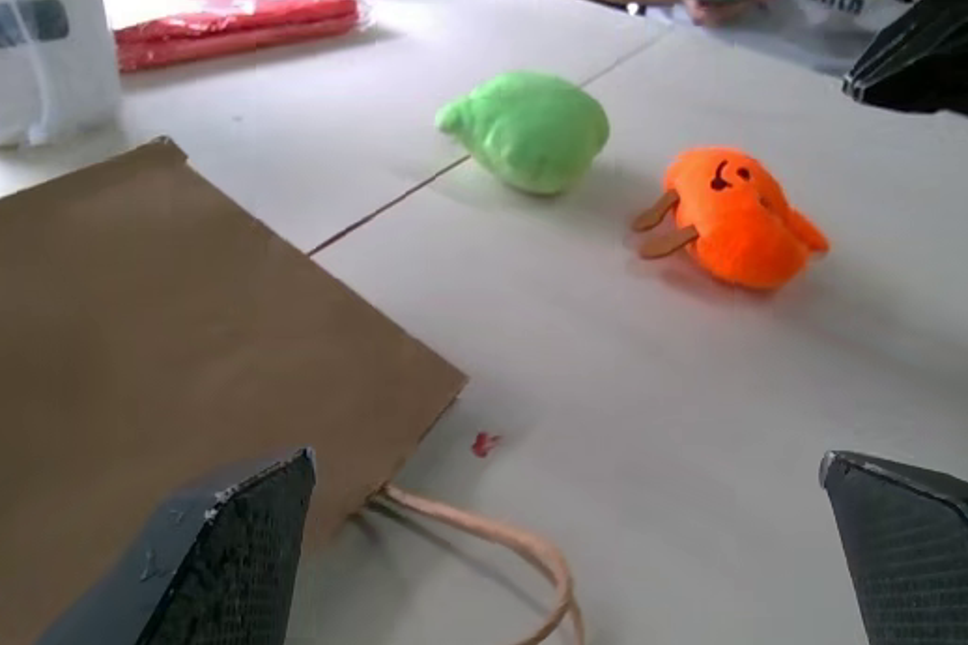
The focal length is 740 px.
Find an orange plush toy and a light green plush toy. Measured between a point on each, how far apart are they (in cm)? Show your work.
Orange plush toy: pixel (739, 227), depth ≈ 36.3 cm
Light green plush toy: pixel (529, 128), depth ≈ 38.9 cm
Gap across the image ≈ 11.9 cm
Depth gap = 38.9 - 36.3 = 2.6 cm
Distance = √(gap across the image² + depth gap²) = √(11.9² + 2.6²) = 12.2 cm
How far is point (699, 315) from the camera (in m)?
0.363
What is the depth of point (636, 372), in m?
0.325
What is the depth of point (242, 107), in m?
0.453
